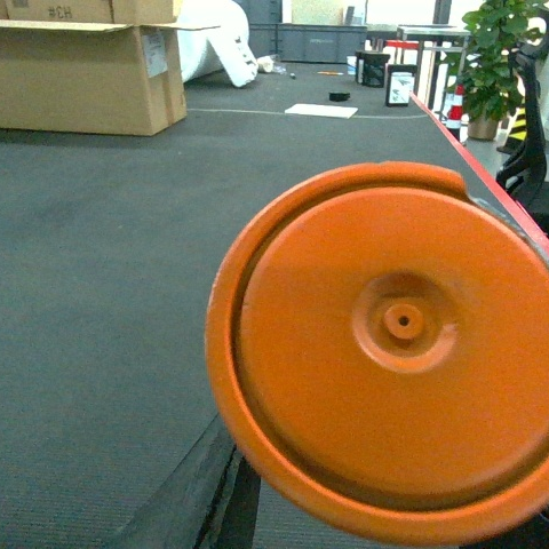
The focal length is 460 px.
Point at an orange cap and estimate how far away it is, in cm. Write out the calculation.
Pixel: (410, 380)
Endpoints: (271, 205), (524, 519)
Apparent size = √((524 - 271)² + (519 - 205)²) = 403 px
Actual size ≈ 5.6 cm
Distance = focal length × actual size / apparent size = 460 × 5.6 / 403 = 6.4 cm
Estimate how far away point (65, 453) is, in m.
0.35
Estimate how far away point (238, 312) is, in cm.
6.6
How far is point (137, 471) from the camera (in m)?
0.34
